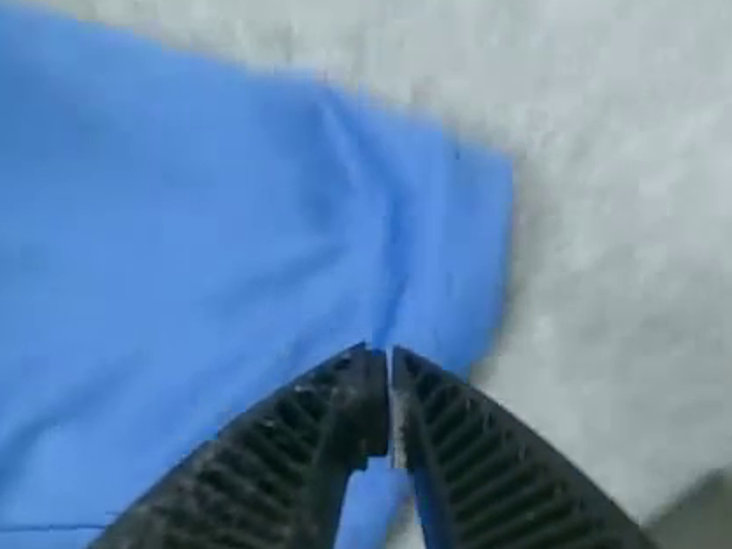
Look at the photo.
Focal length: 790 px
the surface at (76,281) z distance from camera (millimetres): 218
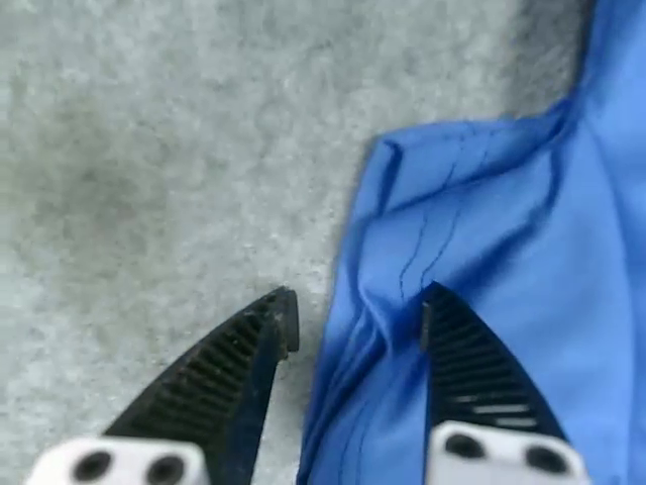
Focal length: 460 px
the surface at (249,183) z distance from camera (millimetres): 116
